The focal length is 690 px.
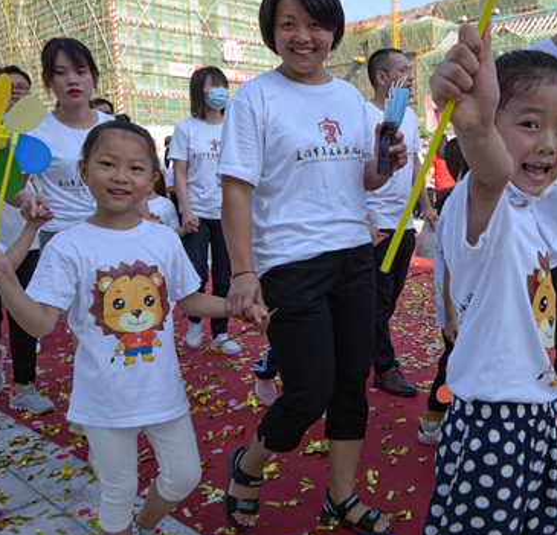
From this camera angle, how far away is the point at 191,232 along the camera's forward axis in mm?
5404

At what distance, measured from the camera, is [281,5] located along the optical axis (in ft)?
7.83

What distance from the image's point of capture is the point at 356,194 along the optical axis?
253 centimetres

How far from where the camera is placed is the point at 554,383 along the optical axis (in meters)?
1.55

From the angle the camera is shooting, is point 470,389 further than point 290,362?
No

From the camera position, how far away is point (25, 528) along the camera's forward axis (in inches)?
115

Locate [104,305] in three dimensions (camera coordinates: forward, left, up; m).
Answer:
(2.26, 0.56, -0.12)

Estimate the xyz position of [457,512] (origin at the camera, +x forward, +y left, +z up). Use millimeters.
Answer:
(1464, -386, -528)

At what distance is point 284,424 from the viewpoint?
2.49 m

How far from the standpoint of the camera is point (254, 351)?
5.56 metres

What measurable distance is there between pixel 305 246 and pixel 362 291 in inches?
12.4

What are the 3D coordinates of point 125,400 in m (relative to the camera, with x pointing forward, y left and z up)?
(2.21, 0.48, -0.42)

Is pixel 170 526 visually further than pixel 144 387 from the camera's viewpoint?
Yes

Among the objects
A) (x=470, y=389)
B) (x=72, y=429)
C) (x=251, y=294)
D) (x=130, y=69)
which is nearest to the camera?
(x=470, y=389)

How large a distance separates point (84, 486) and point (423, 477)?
62.6 inches

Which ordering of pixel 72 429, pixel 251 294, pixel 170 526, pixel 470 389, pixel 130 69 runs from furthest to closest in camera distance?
pixel 130 69 → pixel 72 429 → pixel 170 526 → pixel 251 294 → pixel 470 389

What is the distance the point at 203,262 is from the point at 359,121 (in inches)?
136

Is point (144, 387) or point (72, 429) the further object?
point (72, 429)

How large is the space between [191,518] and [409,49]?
1897 inches

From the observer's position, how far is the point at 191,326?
19.5ft

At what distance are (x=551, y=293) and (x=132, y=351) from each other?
130 centimetres

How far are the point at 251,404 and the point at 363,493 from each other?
50.7 inches

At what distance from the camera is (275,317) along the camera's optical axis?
247 cm
